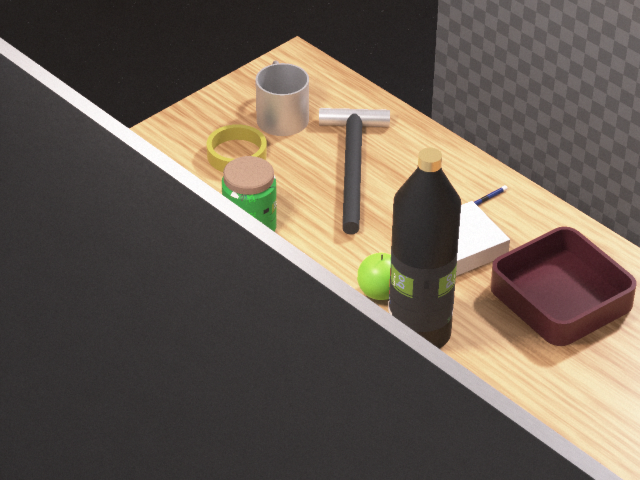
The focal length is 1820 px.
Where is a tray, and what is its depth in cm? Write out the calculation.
Position in the image: (562, 285)
Opposite edges: (519, 246), (606, 323)
Span in pixels = sqrt((606 - 519)^2 + (323 - 246)^2) = 116 px
Real span: about 16.8 cm
Distance from the camera = focal length * real span / span in pixels = 1820 * 16.8 / 116 = 263.6 cm
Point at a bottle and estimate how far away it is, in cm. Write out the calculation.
Position in the image: (425, 250)
Opposite edges: (391, 244), (457, 250)
Span in pixels = sqrt((457 - 391)^2 + (250 - 244)^2) = 66 px
Real span: about 8.7 cm
Distance from the camera = focal length * real span / span in pixels = 1820 * 8.7 / 66 = 239.9 cm
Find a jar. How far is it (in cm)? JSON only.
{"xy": [252, 188], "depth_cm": 256.2}
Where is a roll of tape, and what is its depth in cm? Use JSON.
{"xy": [234, 135], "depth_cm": 280.6}
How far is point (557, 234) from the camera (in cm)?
260.0
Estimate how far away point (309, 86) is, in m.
2.92
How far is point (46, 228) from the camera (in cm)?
245.9
